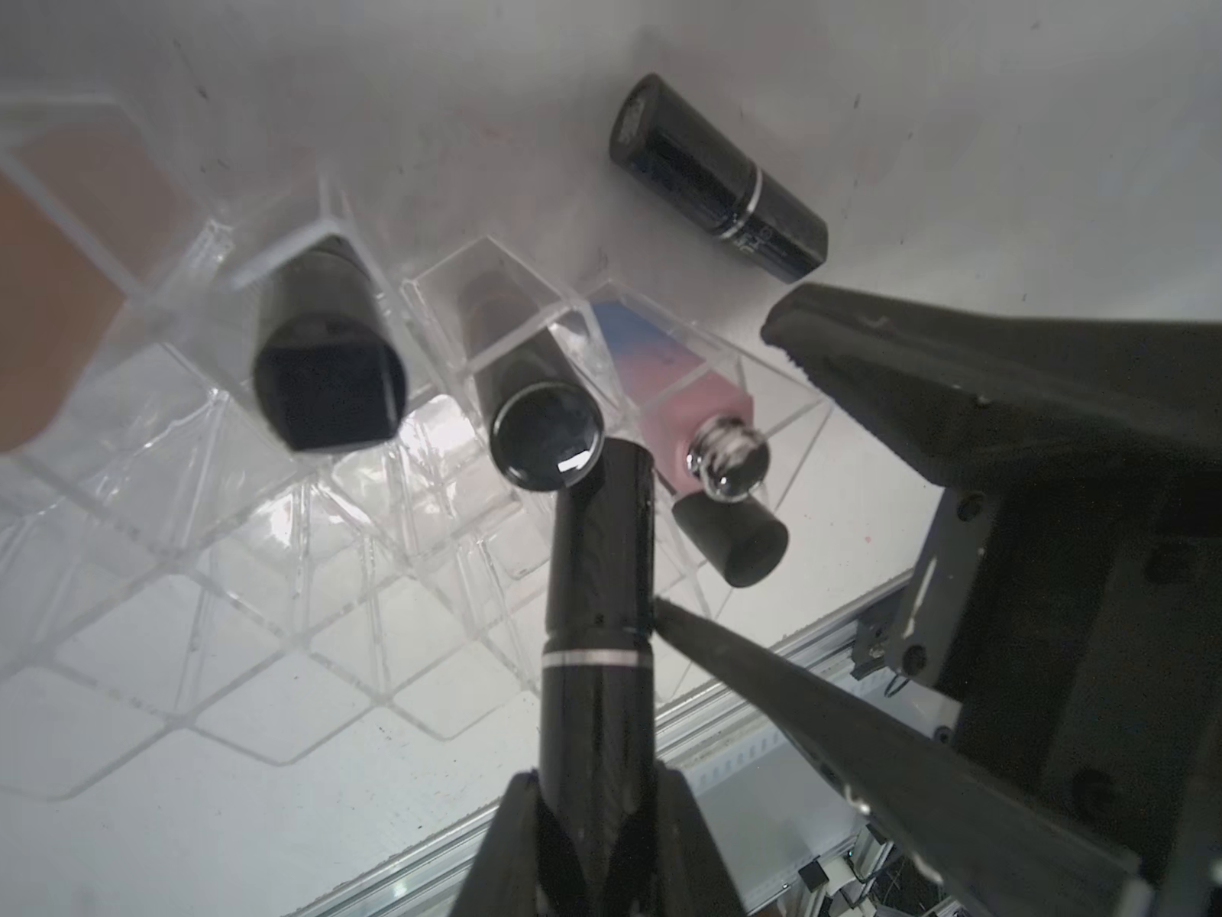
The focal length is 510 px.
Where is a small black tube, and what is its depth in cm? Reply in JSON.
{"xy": [670, 147], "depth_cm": 13.7}
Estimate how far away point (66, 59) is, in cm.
9.8
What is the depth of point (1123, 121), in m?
0.216
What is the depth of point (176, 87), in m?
0.105
